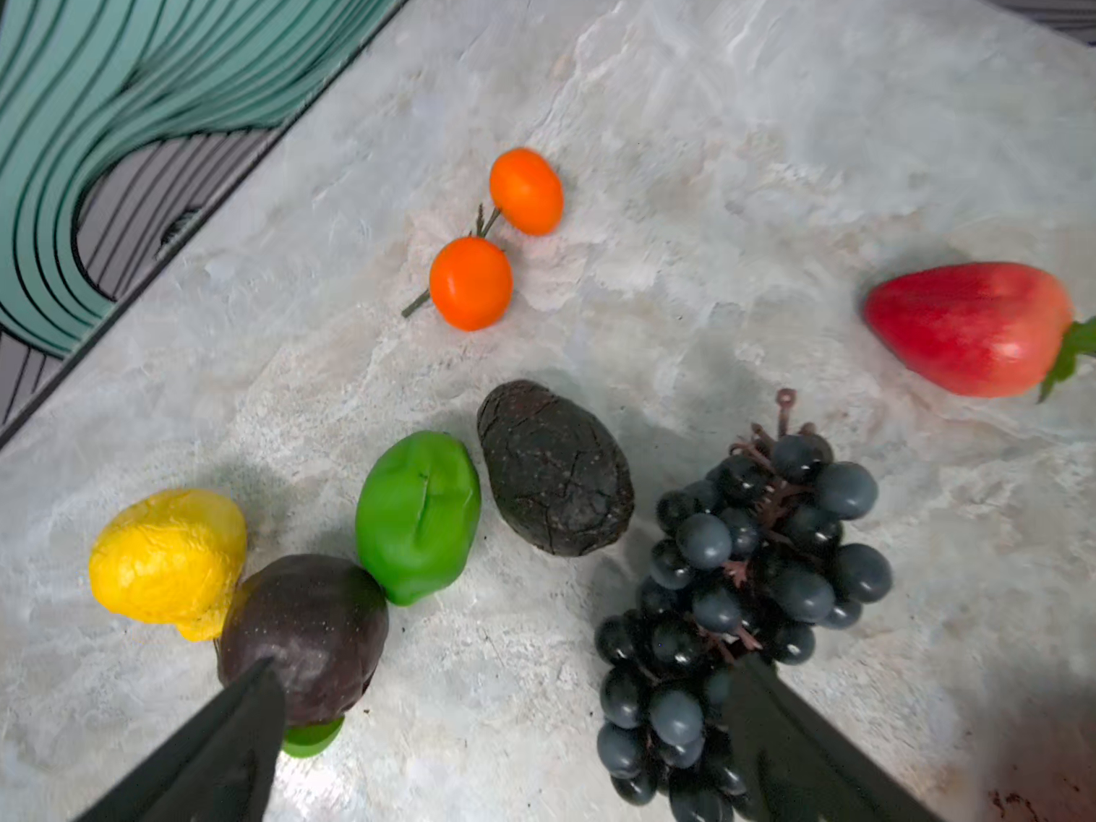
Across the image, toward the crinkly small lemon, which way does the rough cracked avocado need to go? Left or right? left
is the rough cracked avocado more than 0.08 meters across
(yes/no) no
